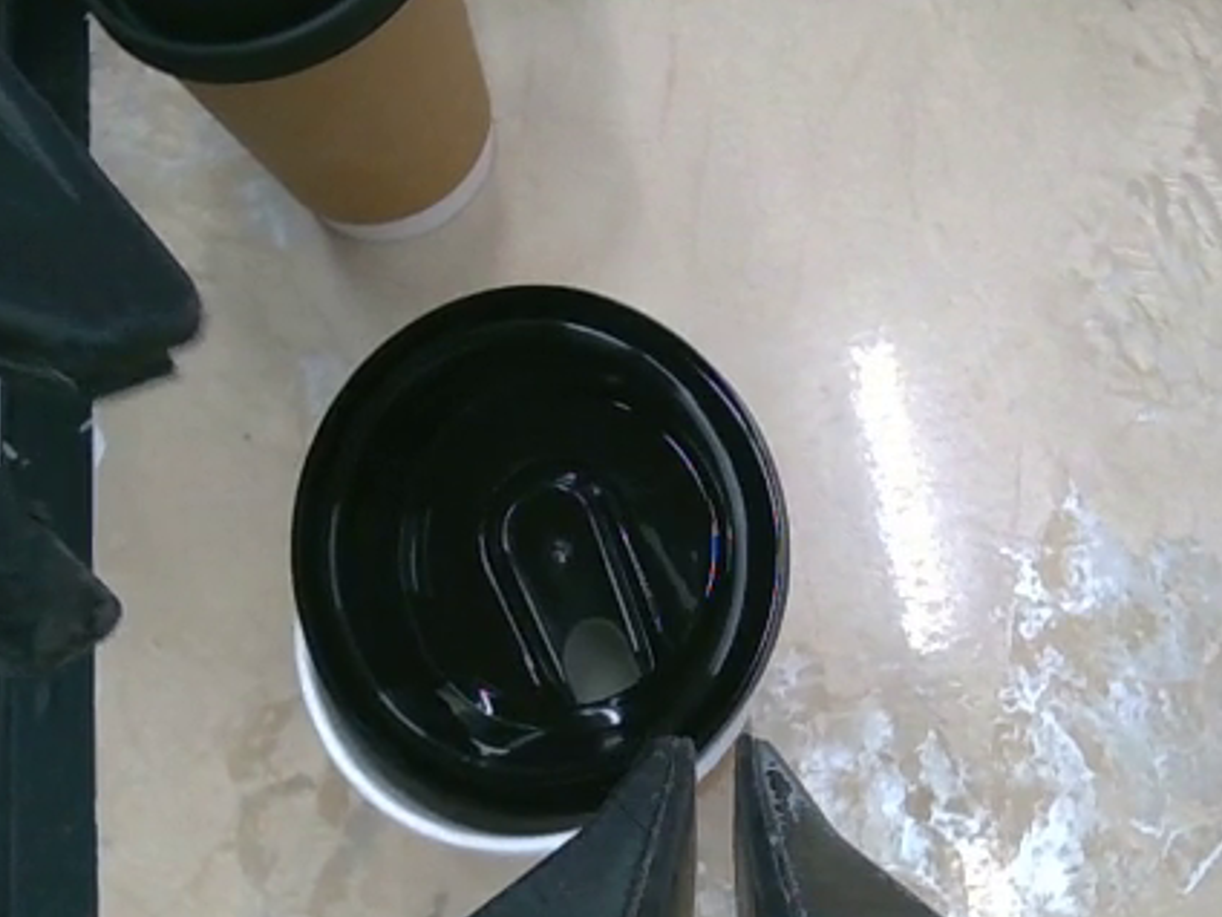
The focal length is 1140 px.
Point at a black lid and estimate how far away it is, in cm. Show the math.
Pixel: (540, 520)
Endpoints: (321, 678), (750, 419)
Size in the image = √((750 - 321)² + (678 - 419)²) = 501 px
Actual size ≈ 8.5 cm
Distance from the camera = focal length · actual size / size in the image = 1140 · 8.5 / 501 = 19.3 cm
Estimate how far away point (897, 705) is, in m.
0.28
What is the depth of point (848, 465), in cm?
30.3
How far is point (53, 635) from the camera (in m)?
0.12
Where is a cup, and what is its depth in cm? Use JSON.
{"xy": [315, 30], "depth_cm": 24.4}
